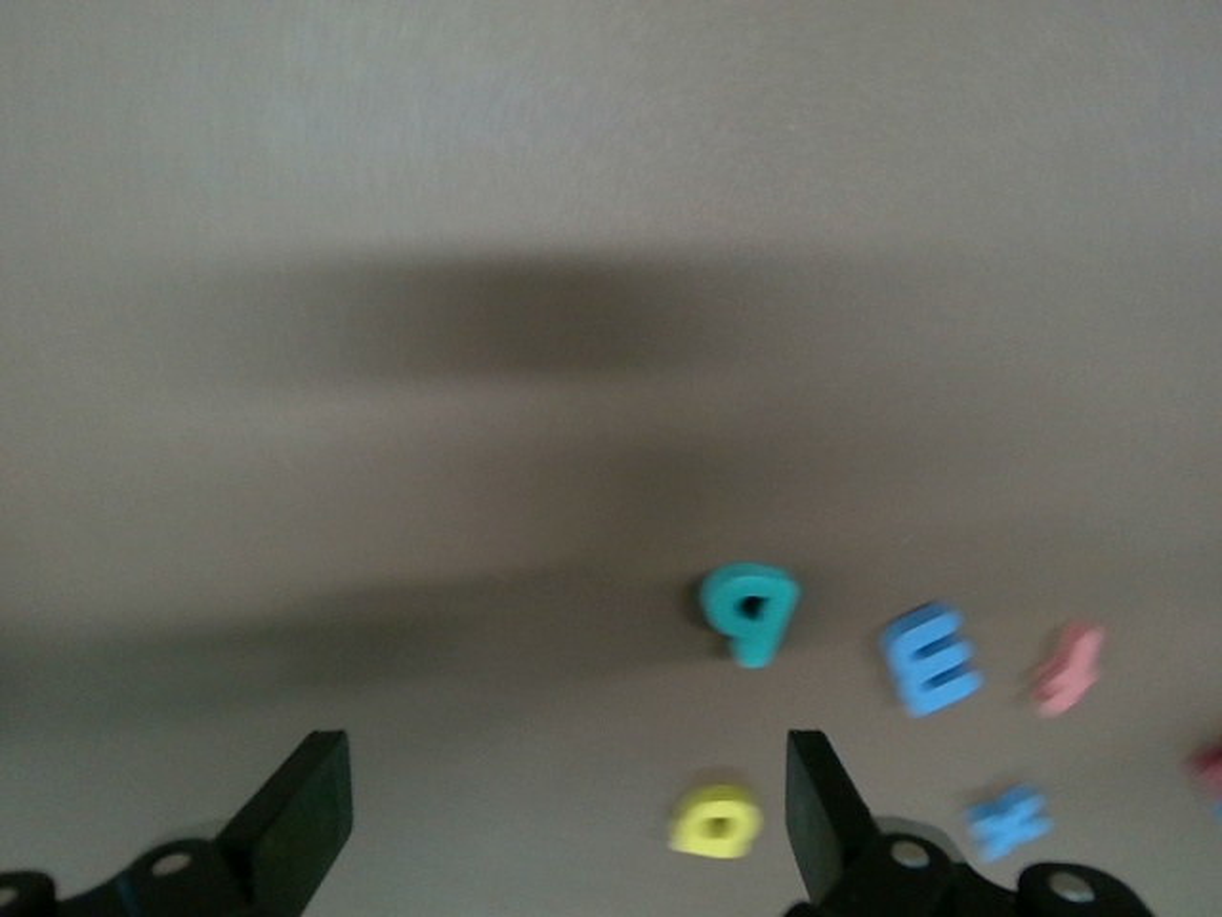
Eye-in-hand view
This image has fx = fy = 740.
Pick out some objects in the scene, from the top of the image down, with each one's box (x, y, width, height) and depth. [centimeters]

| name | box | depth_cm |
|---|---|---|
| blue letter E | [880, 602, 103, 114] | 24.5 |
| pink letter magnet | [1033, 621, 71, 95] | 25.3 |
| blue letter X | [966, 785, 86, 77] | 27.7 |

